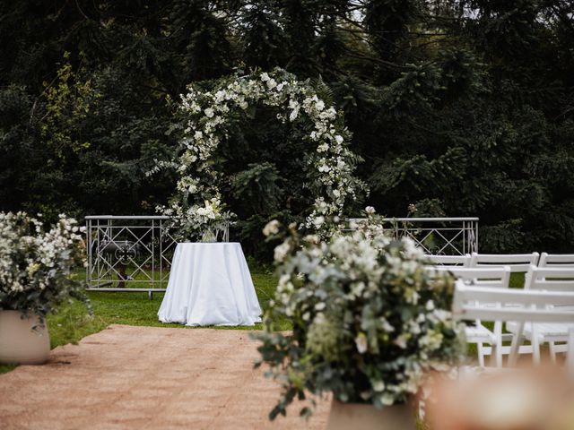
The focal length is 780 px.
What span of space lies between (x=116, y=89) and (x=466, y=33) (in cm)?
814

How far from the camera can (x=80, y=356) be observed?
21.3 feet

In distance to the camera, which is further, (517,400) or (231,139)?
(231,139)

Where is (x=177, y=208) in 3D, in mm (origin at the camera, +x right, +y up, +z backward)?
(-1416, 87, -10094)

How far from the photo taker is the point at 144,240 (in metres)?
18.3

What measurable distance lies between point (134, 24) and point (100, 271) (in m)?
7.81

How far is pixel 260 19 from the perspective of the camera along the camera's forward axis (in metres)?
14.4

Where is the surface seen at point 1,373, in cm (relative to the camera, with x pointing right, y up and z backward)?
(-208, -115, -571)

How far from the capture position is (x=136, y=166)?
16.6m

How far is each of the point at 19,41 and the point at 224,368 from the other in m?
14.7

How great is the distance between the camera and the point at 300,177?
11.4m

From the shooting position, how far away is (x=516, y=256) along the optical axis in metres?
5.73

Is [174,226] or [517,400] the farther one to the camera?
[174,226]

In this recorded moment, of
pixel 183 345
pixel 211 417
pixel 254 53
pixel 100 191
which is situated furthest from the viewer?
pixel 100 191

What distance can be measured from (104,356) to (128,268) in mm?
11578

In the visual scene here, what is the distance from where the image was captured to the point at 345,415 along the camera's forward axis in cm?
299

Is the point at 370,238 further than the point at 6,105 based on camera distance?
No

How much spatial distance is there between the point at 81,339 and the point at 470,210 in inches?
429

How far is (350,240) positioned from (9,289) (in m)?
3.32

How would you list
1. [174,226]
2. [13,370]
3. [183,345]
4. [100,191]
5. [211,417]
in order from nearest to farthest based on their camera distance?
[211,417] → [13,370] → [183,345] → [174,226] → [100,191]

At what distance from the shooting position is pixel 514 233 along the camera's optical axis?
55.6 feet

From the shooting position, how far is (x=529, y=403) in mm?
1958

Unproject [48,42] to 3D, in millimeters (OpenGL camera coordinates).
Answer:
(-5505, 3991, -18109)
